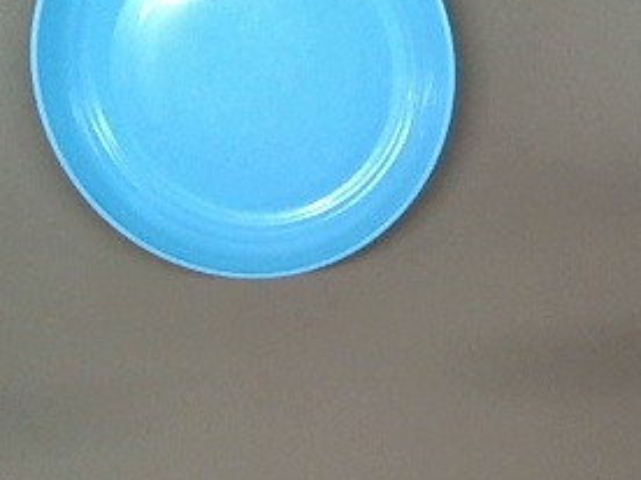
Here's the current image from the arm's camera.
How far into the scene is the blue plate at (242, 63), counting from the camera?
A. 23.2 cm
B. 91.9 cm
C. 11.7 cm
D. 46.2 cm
D
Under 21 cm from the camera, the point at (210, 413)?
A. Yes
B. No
B
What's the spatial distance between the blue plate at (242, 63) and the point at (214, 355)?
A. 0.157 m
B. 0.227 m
A
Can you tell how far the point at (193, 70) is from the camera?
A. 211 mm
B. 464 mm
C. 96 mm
B
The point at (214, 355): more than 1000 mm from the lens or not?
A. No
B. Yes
A
